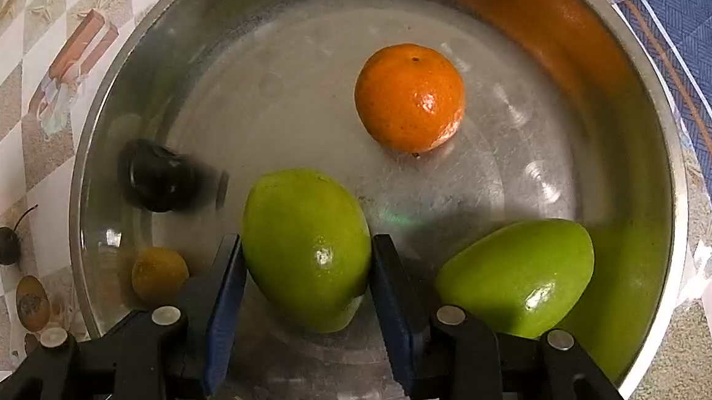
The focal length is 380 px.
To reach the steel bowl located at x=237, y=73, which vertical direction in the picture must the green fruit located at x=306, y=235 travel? up
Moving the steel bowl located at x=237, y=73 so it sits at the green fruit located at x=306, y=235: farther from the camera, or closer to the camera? closer
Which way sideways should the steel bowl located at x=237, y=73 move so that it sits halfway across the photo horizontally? right
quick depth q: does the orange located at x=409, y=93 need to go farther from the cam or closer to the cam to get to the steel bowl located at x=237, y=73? farther
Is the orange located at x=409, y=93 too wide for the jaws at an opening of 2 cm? Yes
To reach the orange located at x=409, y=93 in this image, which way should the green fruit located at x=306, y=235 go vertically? up
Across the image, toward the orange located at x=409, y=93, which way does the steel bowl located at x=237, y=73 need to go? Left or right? right
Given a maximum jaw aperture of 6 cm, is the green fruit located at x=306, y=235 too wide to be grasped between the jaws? No
